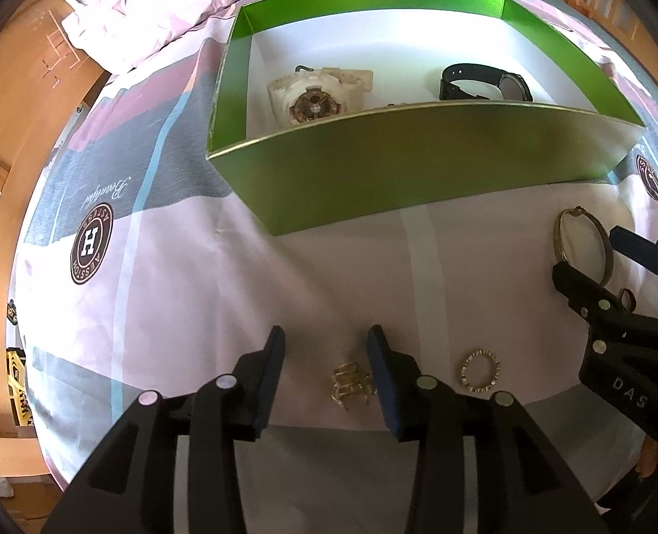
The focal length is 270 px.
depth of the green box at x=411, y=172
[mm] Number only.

106

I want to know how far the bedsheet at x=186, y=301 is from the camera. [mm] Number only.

140

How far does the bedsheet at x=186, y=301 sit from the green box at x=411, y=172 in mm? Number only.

138

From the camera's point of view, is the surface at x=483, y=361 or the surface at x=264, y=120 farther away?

surface at x=264, y=120

